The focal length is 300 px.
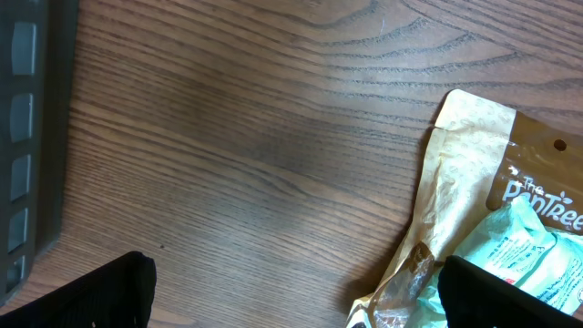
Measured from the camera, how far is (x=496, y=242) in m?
0.162

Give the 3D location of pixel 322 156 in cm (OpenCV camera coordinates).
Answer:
(2.1, -0.6, 21.0)

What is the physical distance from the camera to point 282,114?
0.666ft

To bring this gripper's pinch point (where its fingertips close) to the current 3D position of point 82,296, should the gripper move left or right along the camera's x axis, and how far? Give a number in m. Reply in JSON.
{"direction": "left", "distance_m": 0.047}

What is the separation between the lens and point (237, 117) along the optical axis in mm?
205

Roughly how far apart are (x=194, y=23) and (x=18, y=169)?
0.133m

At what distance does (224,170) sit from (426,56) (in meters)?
0.157

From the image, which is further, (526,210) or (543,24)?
(543,24)

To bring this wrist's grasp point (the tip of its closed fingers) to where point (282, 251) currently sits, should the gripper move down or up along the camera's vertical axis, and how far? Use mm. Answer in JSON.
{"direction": "down", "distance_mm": 35}

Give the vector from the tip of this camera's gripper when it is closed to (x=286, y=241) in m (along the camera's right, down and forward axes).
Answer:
(-0.004, 0.027, 0.137)

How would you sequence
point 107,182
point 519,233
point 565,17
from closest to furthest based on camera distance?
point 519,233, point 565,17, point 107,182

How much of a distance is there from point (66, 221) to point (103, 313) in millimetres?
211

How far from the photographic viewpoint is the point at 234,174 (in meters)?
0.218

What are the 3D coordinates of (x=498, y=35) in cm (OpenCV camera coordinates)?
(12.8, -8.0, 18.2)

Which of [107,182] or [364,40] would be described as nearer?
[364,40]

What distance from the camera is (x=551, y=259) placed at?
0.158 metres

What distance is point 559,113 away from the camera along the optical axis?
7.61 inches

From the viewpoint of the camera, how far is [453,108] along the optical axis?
19.4 centimetres

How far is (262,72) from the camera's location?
7.70 inches

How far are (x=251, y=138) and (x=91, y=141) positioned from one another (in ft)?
0.391

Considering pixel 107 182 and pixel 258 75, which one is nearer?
pixel 258 75

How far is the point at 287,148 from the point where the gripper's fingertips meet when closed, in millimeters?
123

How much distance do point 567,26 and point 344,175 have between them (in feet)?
0.533

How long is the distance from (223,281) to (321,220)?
9.9 cm

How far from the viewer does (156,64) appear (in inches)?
7.77

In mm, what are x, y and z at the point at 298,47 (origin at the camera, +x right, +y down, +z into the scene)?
(4, -75, 190)

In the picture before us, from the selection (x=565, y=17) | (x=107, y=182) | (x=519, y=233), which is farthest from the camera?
(x=107, y=182)
